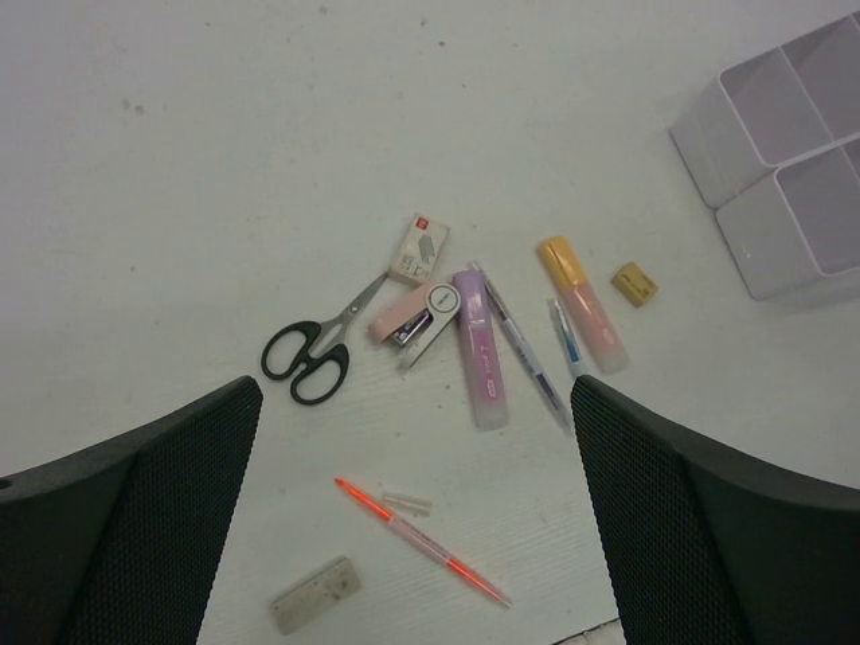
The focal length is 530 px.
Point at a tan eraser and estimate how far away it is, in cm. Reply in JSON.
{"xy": [632, 281], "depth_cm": 42.6}
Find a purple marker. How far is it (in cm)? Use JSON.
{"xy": [476, 325], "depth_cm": 38.6}
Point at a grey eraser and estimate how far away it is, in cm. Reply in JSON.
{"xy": [332, 583], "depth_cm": 32.9}
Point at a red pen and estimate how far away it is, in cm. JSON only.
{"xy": [398, 524], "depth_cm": 35.3}
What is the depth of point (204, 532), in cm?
11.2
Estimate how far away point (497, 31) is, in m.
0.49
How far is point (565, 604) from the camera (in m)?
0.36
